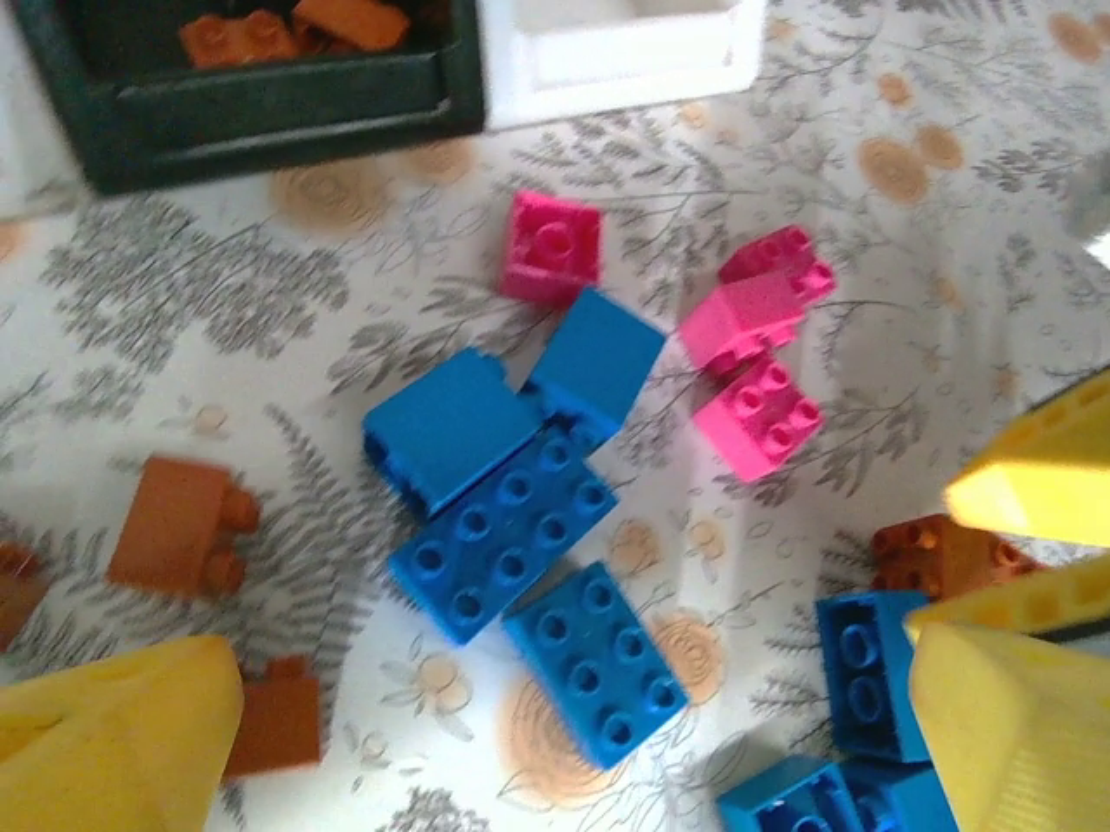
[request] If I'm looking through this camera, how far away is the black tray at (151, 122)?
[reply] Somewhere near 18.1 cm.
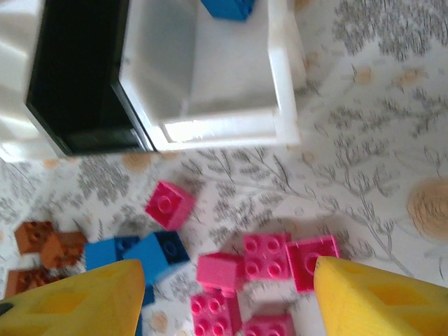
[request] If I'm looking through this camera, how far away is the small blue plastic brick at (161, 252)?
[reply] Somewhere near 21.5 cm.
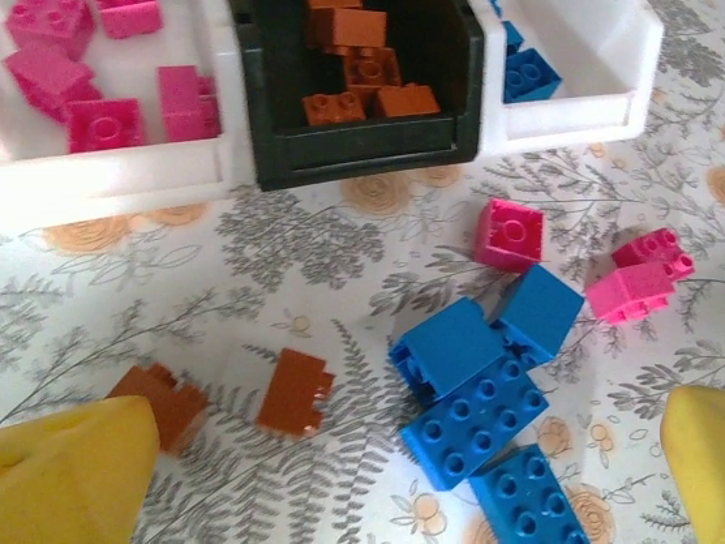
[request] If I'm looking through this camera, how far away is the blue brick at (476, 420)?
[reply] Somewhere near 22.5 cm.
